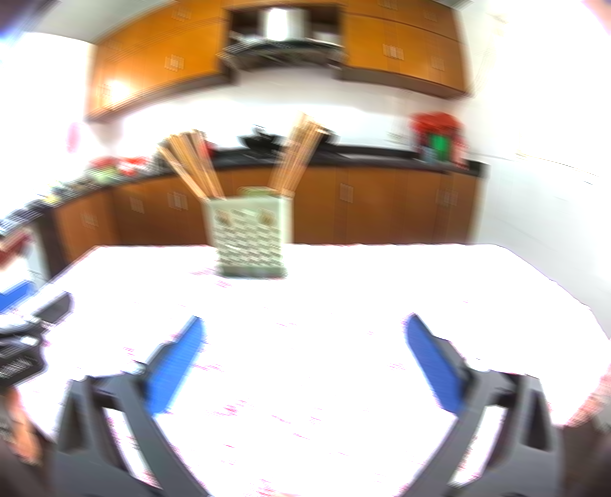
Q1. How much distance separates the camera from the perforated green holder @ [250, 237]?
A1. 38 cm

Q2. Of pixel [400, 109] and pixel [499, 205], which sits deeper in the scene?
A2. pixel [400, 109]

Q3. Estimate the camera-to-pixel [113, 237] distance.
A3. 157 cm

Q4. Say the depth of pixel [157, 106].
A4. 168 cm

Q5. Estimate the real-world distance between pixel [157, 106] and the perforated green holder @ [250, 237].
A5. 236 cm

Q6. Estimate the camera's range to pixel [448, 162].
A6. 171 cm

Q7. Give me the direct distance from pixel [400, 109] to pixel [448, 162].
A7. 65 cm

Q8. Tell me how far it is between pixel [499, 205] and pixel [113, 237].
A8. 315 cm

